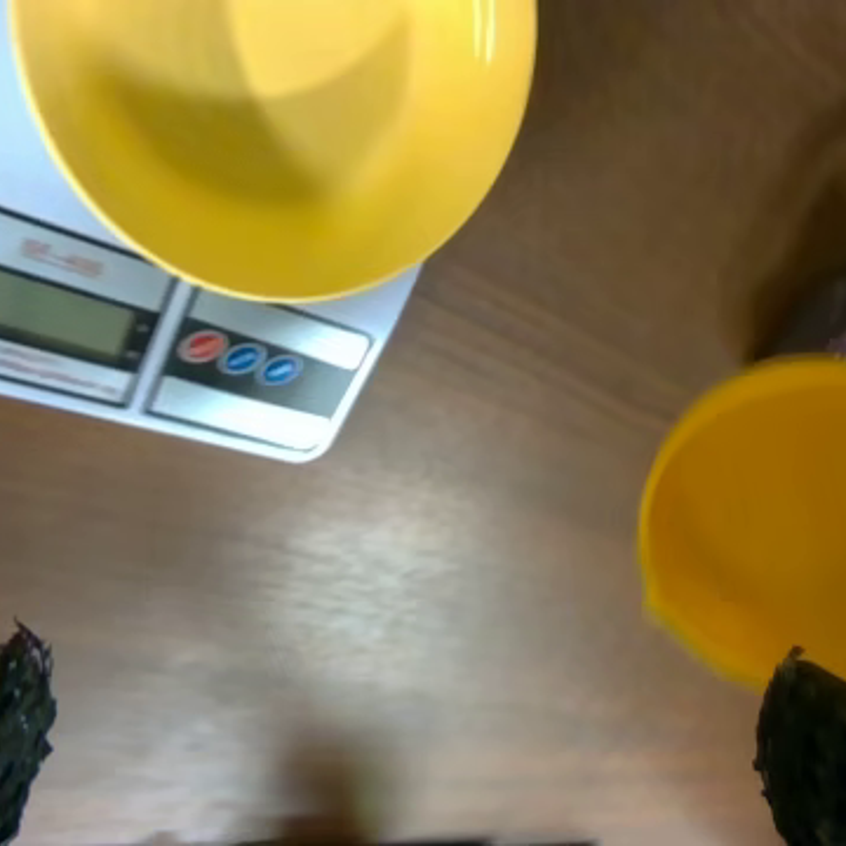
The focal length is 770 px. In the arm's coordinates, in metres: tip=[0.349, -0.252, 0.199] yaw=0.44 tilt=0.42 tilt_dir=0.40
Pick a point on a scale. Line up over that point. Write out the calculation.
Scale: pixel (36, 318)
Spot straight below the gripper: (180, 287)
Offset right in the picture ≈ -0.044 m
Offset up in the picture ≈ -0.006 m
Picture right, in the arm's axes = (cos(yaw), sin(yaw)) = (cos(0.44), sin(0.44)) = (0.905, 0.426)
Picture up, in the arm's axes = (-sin(yaw), cos(yaw)) = (-0.426, 0.905)
Move = offset right × picture right + offset up × picture up = -0.044 × (0.905, 0.426) + (-0.006) × (-0.426, 0.905) = (-0.037, -0.024) m
New position = tip + move = (0.349, -0.252) + (-0.037, -0.024) = (0.312, -0.276) m
Distance to move = √((-0.037)² + (-0.024)²) = 0.044 m
Lined up already (within 0.02 m)? 0.044 ≥ 0.02, so no
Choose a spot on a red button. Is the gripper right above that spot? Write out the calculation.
Red button: pixel (205, 344)
Spot straight below the gripper: (180, 287)
Offset right in the picture ≈ 0.006 m
Offset up in the picture ≈ -0.022 m
Picture right, in the arm's axes = (cos(yaw), sin(yaw)) = (cos(0.44), sin(0.44)) = (0.905, 0.426)
Picture up, in the arm's axes = (-sin(yaw), cos(yaw)) = (-0.426, 0.905)
Move = offset right × picture right + offset up × picture up = 0.006 × (0.905, 0.426) + (-0.022) × (-0.426, 0.905) = (0.015, -0.017) m
New position = tip + move = (0.349, -0.252) + (0.015, -0.017) = (0.364, -0.269) m
Distance to move = √(0.015² + (-0.017)²) = 0.023 m
Lined up (within 0.02 m)? 0.023 ≥ 0.02, so no
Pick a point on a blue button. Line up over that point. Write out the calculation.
Blue button: pixel (283, 367)
Spot straight below the gripper: (180, 287)
Offset right in the picture ≈ 0.033 m
Offset up in the picture ≈ -0.034 m
Picture right, in the arm's axes = (cos(yaw), sin(yaw)) = (cos(0.44), sin(0.44)) = (0.905, 0.426)
Picture up, in the arm's axes = (-sin(yaw), cos(yaw)) = (-0.426, 0.905)
Move = offset right × picture right + offset up × picture up = 0.033 × (0.905, 0.426) + (-0.034) × (-0.426, 0.905) = (0.044, -0.017) m
New position = tip + move = (0.349, -0.252) + (0.044, -0.017) = (0.393, -0.269) m
Distance to move = √(0.044² + (-0.017)²) = 0.047 m
Lined up already (within 0.02 m)? 0.047 ≥ 0.02, so no
